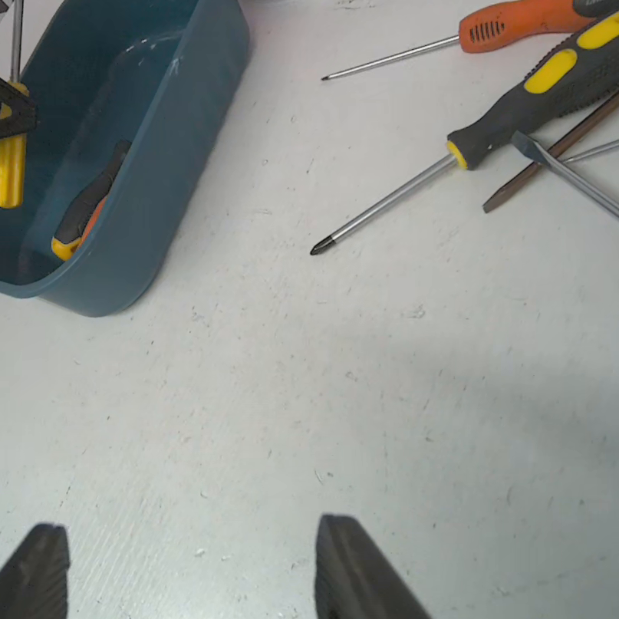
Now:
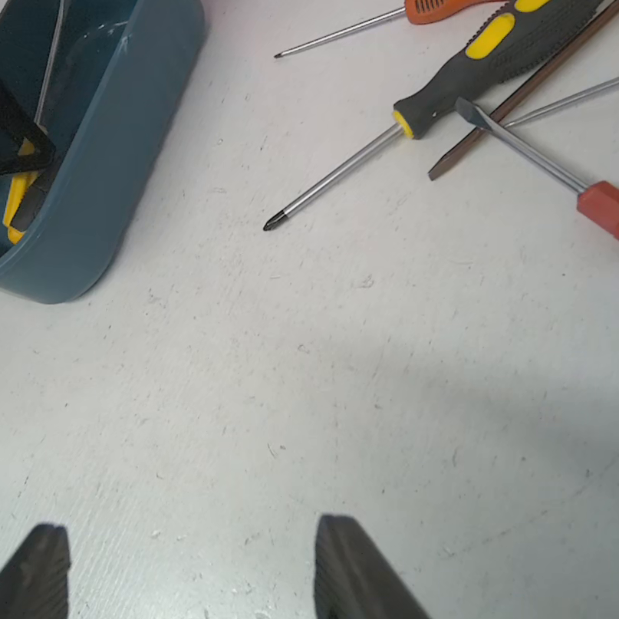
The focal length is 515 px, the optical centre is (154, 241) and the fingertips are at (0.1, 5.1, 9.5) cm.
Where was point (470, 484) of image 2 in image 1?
[526, 524]
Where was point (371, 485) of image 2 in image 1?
[422, 519]
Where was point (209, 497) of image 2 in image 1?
[254, 519]
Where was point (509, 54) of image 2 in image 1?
[570, 90]
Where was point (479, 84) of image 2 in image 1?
[537, 118]
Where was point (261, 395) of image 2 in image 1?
[308, 420]
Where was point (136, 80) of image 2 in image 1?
[185, 101]
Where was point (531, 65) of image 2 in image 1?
[592, 101]
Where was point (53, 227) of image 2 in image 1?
[102, 245]
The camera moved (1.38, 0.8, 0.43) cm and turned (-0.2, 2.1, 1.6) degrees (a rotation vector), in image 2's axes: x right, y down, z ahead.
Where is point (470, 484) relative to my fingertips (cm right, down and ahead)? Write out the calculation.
In image 1: (526, 524)
Lens distortion: small
Without the rotation = (526, 524) rotated by (0.2, -2.1, -1.6) degrees = (505, 505)
Shift in x = 505 - 470 = 35 px
Pixels from centre = 505 - 154 = 351 px
Depth = (focal length * move right - pixels from centre * move ahead) / shift = (515 * 1.38 - 351 * 0.43) / 35 = (710.7 - 150.93) / 35 = 559.77 / 35 = 16.0 cm
Right of the camera ~ 9.8 cm
Down from the camera ~ 7.0 cm
Offset = (right, down, depth) - fingertips = (9.8, 7.0, 16.0) - (0.1, 5.1, 9.5) = (9.7, 1.9, 6.5) cm
Between the fingers? no
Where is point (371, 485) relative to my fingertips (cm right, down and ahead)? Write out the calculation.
In image 1: (422, 519)
Lens distortion: small
Without the rotation = (422, 519) rotated by (0.2, -2.1, -1.6) degrees = (405, 504)
Shift in x = 405 - 371 = 34 px
Pixels from centre = 405 - 154 = 251 px
Depth = (focal length * move right - pixels from centre * move ahead) / shift = (515 * 1.38 - 251 * 0.43) / 34 = (710.7 - 107.93) / 34 = 602.77 / 34 = 17.7 cm
Right of the camera ~ 7.4 cm
Down from the camera ~ 7.8 cm
Offset = (right, down, depth) - fingertips = (7.4, 7.8, 17.7) - (0.1, 5.1, 9.5) = (7.3, 2.7, 8.2) cm
Between the fingers? no
